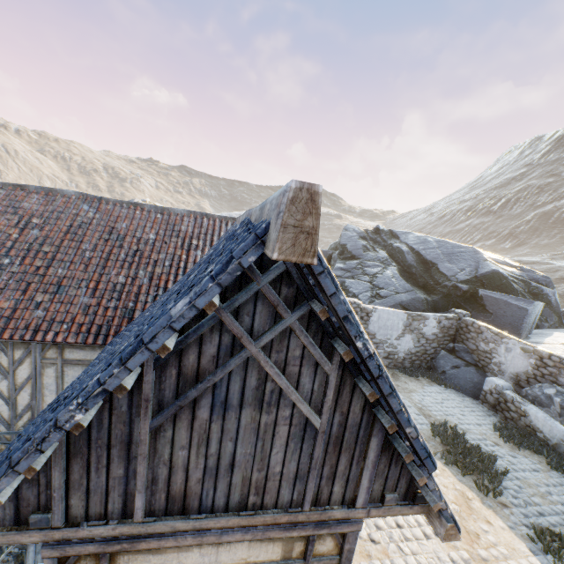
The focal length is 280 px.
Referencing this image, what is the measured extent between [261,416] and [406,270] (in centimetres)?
1887

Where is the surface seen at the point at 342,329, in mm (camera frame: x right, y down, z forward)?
(473, 370, 2211)

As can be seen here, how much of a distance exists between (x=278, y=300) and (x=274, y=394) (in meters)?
0.91

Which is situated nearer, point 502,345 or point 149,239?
point 149,239

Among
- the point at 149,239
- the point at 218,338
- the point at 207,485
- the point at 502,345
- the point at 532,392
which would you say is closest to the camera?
the point at 218,338

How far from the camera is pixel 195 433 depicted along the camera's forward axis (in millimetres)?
2525

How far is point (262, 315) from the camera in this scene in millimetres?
2414

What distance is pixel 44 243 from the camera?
6906mm

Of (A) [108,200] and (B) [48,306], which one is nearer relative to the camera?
(B) [48,306]

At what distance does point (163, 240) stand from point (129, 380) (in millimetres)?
6425

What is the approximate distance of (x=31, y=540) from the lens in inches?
94.0

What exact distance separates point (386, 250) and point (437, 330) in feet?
28.3

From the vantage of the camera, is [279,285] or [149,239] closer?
[279,285]

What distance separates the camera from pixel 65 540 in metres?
2.45

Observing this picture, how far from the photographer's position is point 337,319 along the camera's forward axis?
2178 mm

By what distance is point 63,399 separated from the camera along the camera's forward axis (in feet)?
9.62

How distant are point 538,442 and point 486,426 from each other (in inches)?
56.9

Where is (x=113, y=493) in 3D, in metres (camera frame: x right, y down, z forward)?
(-1.49, 1.87, 2.50)

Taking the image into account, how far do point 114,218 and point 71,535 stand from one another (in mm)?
7302

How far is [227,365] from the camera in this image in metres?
2.41

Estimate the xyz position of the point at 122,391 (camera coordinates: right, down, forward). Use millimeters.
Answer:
(-1147, 786, 2021)

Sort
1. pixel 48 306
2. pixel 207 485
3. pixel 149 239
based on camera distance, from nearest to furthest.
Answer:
pixel 207 485, pixel 48 306, pixel 149 239

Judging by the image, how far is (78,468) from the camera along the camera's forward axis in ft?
7.84
